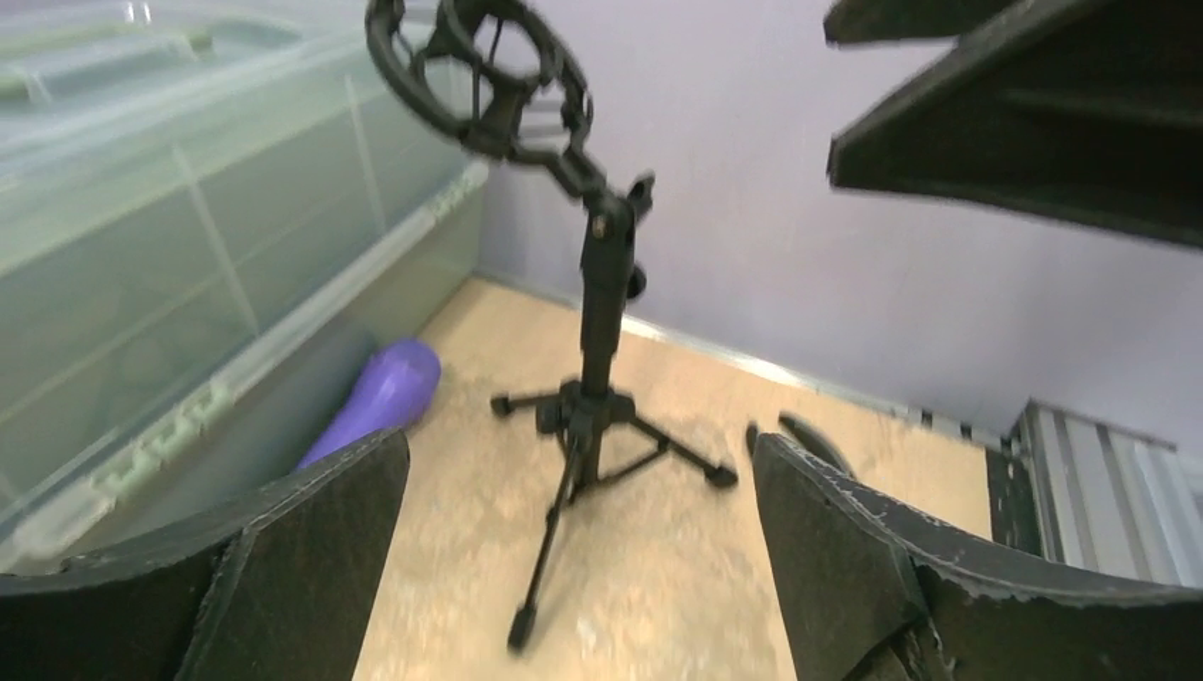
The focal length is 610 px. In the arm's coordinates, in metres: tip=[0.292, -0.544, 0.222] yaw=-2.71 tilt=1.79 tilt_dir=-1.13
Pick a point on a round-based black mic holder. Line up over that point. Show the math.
Round-based black mic holder: pixel (487, 131)
Spot straight below the gripper: below the image
Offset right in the image ≈ -0.040 m
Offset up in the image ≈ 0.130 m
Image right, in the arm's axes = (cos(yaw), sin(yaw)) = (cos(-2.71), sin(-2.71)) = (-0.908, -0.418)
Image up, in the arm's axes = (-sin(yaw), cos(yaw)) = (0.418, -0.908)
Move = offset right * image right + offset up * image up = -0.040 * (-0.908, -0.418) + 0.130 * (0.418, -0.908) = (0.091, -0.101) m
Target = tip + move = (0.292, -0.544) + (0.091, -0.101) = (0.383, -0.645) m
Length of the move = sqrt(0.091^2 + (-0.101)^2) = 0.136 m
Lined up before the move (within 0.02 m)? 0.136 >= 0.02, so no
